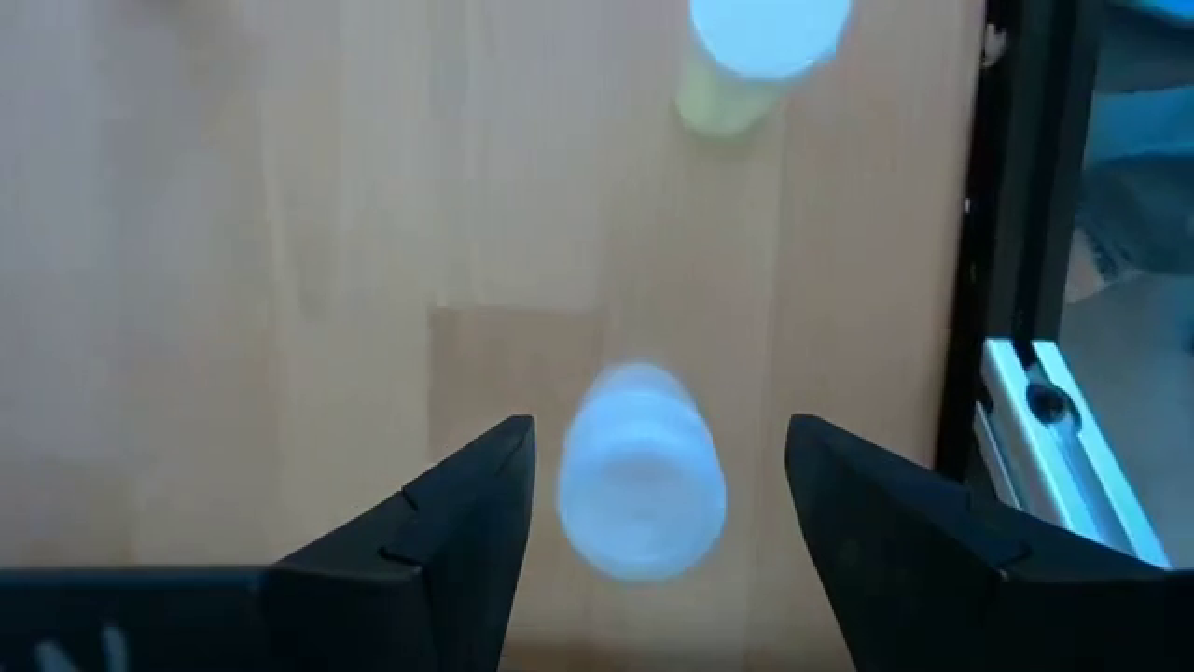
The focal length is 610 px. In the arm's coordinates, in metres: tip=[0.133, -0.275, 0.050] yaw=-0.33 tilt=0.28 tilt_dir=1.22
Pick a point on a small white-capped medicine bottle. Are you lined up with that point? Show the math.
Small white-capped medicine bottle: pixel (642, 490)
Spot straight below the gripper: (658, 446)
Gap right in the image ≈ -0.003 m
Gap up in the image ≈ -0.006 m
Image right, in the arm's axes = (cos(yaw), sin(yaw)) = (cos(-0.33), sin(-0.33)) = (0.946, -0.324)
Image up, in the arm's axes = (-sin(yaw), cos(yaw)) = (0.324, 0.946)
Move = gap right × image right + gap up × image up = -0.003 × (0.946, -0.324) + (-0.006) × (0.324, 0.946) = (-0.005, -0.005) m
New position = tip + move = (0.133, -0.275) + (-0.005, -0.005) = (0.128, -0.280) m
Length of the move = √((-0.005)² + (-0.005)²) = 0.007 m
Lined up (within 0.02 m)? 0.007 < 0.02, so yes
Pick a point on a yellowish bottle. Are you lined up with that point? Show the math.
Yellowish bottle: pixel (741, 60)
Spot straight below the gripper: (658, 446)
Gap right in the image ≈ 0.013 m
Gap up in the image ≈ 0.066 m
Image right, in the arm's axes = (cos(yaw), sin(yaw)) = (cos(-0.33), sin(-0.33)) = (0.946, -0.324)
Image up, in the arm's axes = (-sin(yaw), cos(yaw)) = (0.324, 0.946)
Move = gap right × image right + gap up × image up = 0.013 × (0.946, -0.324) + 0.066 × (0.324, 0.946) = (0.034, 0.058) m
New position = tip + move = (0.133, -0.275) + (0.034, 0.058) = (0.167, -0.217) m
Length of the move = √(0.034² + 0.058²) = 0.067 m
Lined up (within 0.02 m)? 0.067 ≥ 0.02, so no
